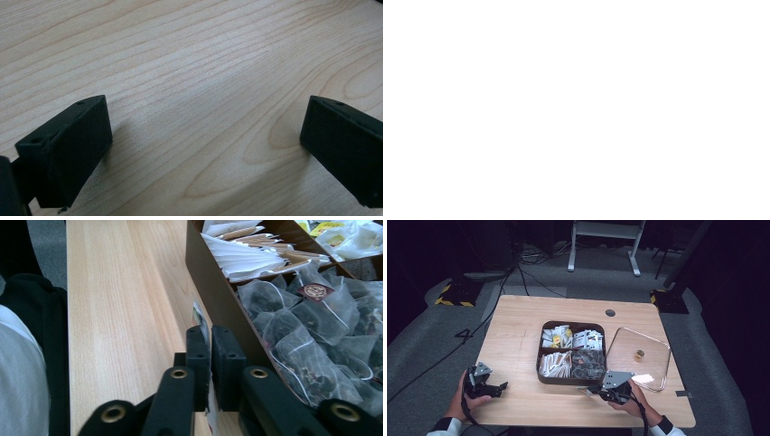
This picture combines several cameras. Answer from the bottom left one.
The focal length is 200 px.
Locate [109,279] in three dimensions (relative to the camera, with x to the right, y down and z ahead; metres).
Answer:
(-0.095, -0.056, 0.229)

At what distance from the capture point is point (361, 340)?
0.452 ft

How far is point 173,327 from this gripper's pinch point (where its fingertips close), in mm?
91

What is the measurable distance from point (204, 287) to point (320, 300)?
103mm

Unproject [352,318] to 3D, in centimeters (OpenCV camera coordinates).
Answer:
(12.3, -0.7, 14.8)

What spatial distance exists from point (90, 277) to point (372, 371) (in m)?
0.274

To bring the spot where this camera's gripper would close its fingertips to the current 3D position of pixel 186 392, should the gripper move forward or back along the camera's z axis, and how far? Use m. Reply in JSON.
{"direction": "back", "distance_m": 0.053}

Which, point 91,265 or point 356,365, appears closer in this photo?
point 356,365

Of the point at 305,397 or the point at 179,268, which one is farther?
the point at 179,268

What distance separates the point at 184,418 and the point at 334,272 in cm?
21.3

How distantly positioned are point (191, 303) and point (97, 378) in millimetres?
119

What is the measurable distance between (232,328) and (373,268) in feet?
0.595

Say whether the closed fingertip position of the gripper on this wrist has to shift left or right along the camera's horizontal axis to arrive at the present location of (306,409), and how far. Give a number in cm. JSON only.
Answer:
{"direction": "right", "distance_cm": 2.2}

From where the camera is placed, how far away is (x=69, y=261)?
0.241 metres

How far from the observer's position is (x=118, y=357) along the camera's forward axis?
17.8 centimetres

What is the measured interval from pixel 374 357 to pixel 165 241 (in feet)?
0.850

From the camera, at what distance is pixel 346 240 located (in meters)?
0.220

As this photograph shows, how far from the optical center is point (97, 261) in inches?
9.63

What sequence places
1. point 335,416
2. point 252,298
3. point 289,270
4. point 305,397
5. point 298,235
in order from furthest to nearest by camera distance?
point 298,235, point 289,270, point 252,298, point 305,397, point 335,416

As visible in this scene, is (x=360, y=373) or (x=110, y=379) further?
(x=110, y=379)

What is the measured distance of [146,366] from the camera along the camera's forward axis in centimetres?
17.5

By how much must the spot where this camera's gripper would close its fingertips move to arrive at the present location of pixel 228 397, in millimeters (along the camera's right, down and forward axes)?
(6, 21, -35)

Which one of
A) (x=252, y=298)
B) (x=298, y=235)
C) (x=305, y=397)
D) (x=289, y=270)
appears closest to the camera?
(x=305, y=397)

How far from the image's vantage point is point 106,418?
0.053m

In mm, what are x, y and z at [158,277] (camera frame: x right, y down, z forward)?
(-39, -60, 235)

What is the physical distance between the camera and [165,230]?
287 mm

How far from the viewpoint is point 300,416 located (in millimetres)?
50
